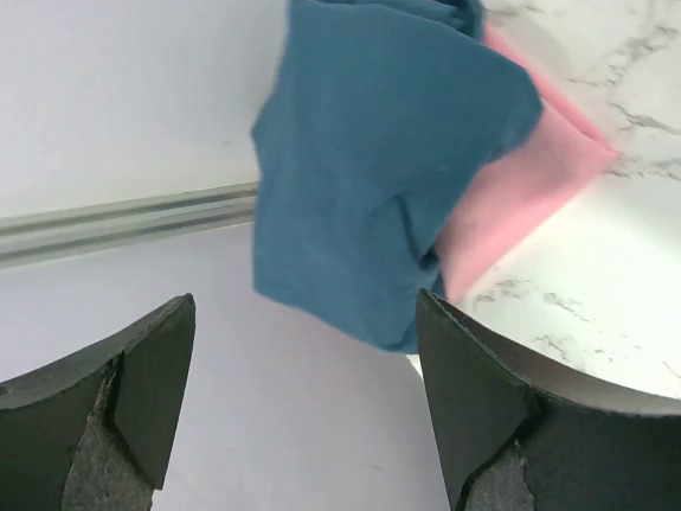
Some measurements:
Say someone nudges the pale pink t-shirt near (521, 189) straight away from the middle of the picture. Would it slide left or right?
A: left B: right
B

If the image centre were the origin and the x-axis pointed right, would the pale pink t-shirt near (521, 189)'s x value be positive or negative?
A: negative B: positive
B

